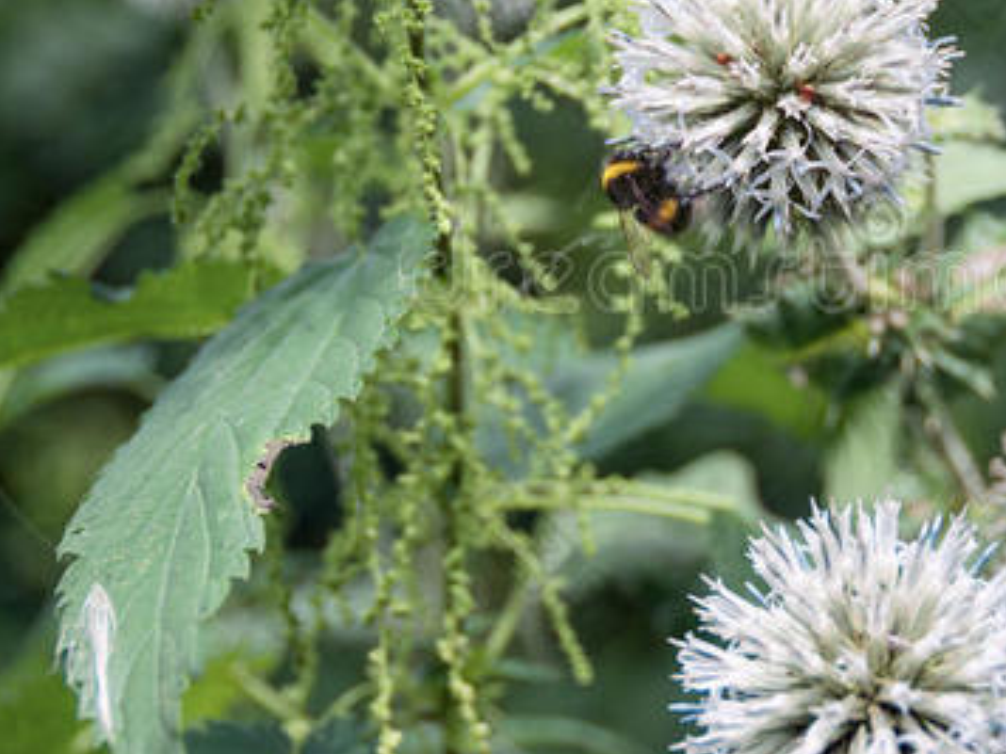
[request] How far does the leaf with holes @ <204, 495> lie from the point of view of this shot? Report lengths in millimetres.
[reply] 307 millimetres.
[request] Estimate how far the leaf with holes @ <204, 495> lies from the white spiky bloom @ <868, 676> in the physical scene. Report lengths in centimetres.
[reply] 8.7 centimetres.
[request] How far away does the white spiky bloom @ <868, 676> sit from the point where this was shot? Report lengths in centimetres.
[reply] 30.7 centimetres.
